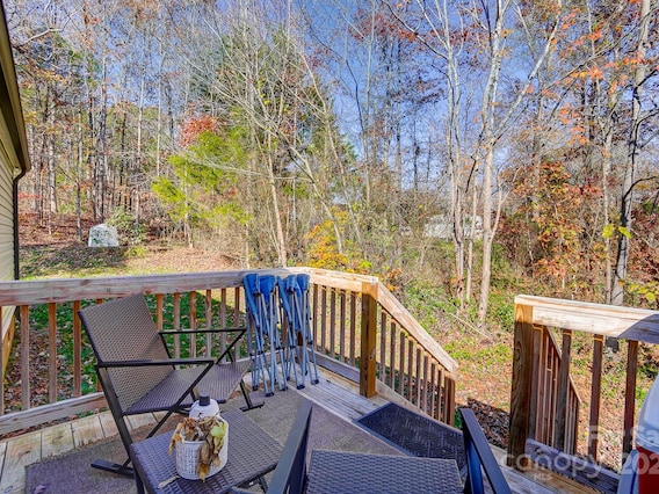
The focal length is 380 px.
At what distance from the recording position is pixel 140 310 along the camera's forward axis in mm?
2613

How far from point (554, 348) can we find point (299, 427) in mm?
2032

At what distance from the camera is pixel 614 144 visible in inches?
243

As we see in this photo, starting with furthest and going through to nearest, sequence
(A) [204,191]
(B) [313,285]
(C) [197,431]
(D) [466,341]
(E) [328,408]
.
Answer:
(A) [204,191] → (D) [466,341] → (B) [313,285] → (E) [328,408] → (C) [197,431]

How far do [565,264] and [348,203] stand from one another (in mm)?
4174

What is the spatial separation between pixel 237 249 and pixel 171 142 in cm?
321

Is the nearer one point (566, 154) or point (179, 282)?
point (179, 282)

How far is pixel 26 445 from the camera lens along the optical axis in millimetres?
2345

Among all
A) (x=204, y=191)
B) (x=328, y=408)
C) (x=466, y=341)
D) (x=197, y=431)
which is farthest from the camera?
(x=204, y=191)

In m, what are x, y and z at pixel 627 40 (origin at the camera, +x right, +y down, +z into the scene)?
(4.21, -2.93, 5.26)

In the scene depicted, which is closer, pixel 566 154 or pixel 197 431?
pixel 197 431

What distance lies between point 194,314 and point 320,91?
589 cm

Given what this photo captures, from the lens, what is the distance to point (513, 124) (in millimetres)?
6118

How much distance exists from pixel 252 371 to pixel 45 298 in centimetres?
164

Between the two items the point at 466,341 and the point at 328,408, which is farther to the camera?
the point at 466,341

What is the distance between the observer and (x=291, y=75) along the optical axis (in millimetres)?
7290

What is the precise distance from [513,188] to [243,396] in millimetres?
6286

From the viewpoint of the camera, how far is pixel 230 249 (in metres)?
10.8

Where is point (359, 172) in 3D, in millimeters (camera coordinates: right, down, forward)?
(592, -1491, 7477)

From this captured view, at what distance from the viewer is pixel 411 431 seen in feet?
8.99

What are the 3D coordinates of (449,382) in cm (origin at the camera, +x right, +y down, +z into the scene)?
(121, 136, 377)

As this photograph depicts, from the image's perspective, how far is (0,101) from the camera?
4001 millimetres

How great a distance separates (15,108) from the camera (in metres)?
4.15
